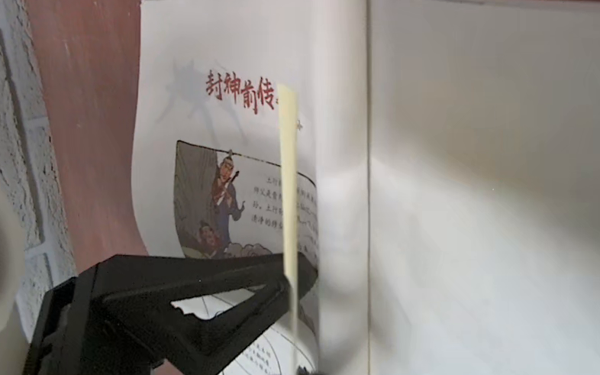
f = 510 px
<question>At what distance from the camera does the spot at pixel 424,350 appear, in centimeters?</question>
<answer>Depth: 16.1 centimeters.</answer>
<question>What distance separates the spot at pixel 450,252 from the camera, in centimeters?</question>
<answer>Depth: 14.2 centimeters.</answer>
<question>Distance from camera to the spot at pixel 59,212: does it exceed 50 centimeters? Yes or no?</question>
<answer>yes</answer>
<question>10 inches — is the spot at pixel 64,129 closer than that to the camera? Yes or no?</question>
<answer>no</answer>
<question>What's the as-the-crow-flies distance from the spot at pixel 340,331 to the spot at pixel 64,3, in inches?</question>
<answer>Roughly 13.7 inches in a straight line.</answer>
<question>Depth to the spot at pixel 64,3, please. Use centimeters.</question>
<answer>I'd estimate 40.1 centimeters.</answer>
